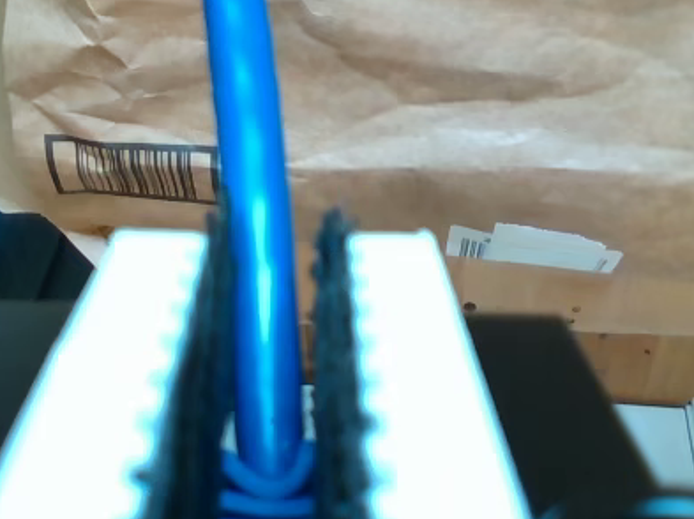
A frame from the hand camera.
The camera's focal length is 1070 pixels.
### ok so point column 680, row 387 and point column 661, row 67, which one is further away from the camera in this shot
That's point column 680, row 387.

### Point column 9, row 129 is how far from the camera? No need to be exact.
Point column 9, row 129 sits about 48 cm away.

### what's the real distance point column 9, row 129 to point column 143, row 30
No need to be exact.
Looks like 10 cm.

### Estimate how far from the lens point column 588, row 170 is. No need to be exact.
It's about 45 cm away.

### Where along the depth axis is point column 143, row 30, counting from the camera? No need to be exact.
Close to 43 cm.

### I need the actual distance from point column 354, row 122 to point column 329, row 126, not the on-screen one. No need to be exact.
About 1 cm apart.

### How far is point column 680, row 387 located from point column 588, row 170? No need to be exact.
Just about 166 cm.

